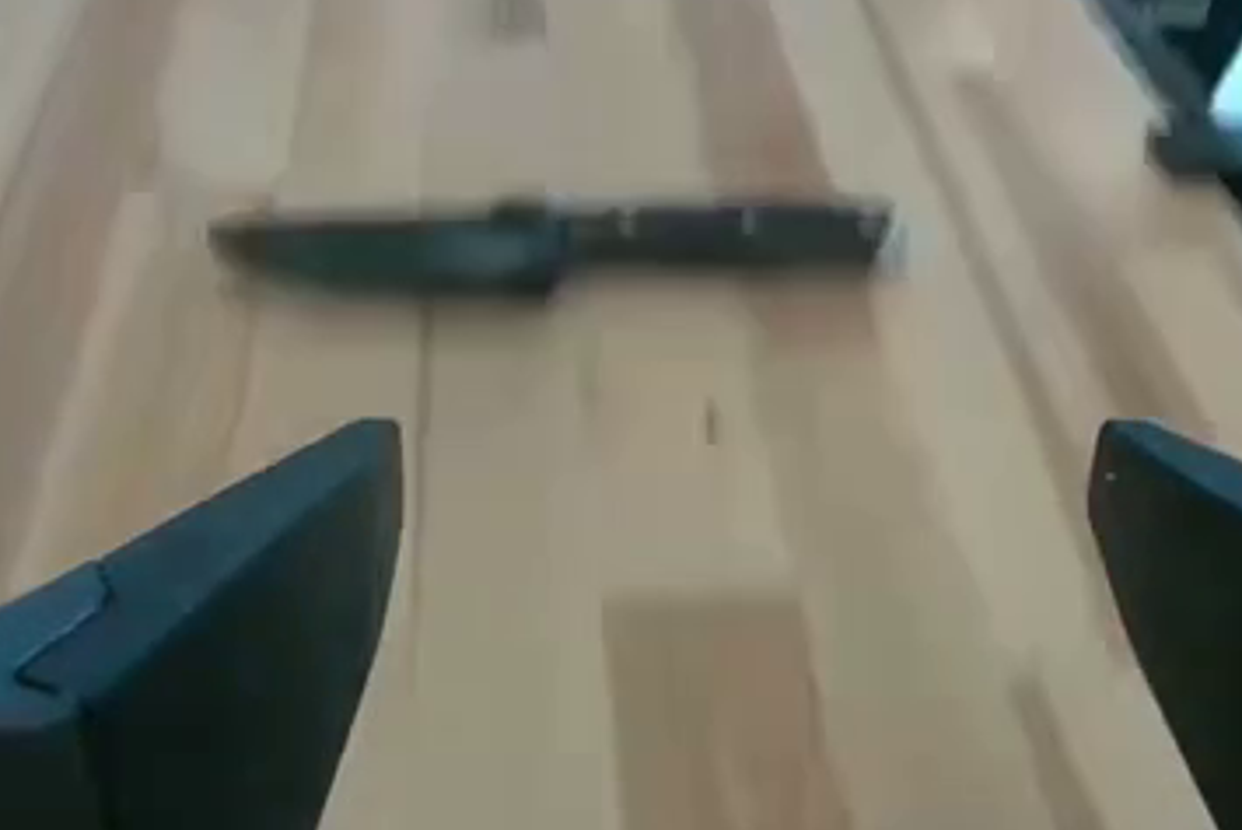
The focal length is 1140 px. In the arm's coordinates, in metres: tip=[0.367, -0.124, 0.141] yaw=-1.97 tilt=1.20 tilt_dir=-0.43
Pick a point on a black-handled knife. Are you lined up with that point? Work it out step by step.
Black-handled knife: at (505, 250)
Going straight down, the gripper lands: below the image
Error right in the image ≈ -0.045 m
Error up in the image ≈ 0.175 m
Image right, in the arm's axes = (cos(yaw), sin(yaw)) = (cos(-1.97), sin(-1.97)) = (-0.389, -0.921)
Image up, in the arm's axes = (-sin(yaw), cos(yaw)) = (0.921, -0.389)
Move = error right × image right + error up × image up = -0.045 × (-0.389, -0.921) + 0.175 × (0.921, -0.389) = (0.179, -0.027) m
Goal = tip + move = (0.367, -0.124) + (0.179, -0.027) = (0.546, -0.151) m
Distance to move = √(0.179² + (-0.027)²) = 0.181 m
Lined up (within 0.02 m)? 0.181 ≥ 0.02, so no
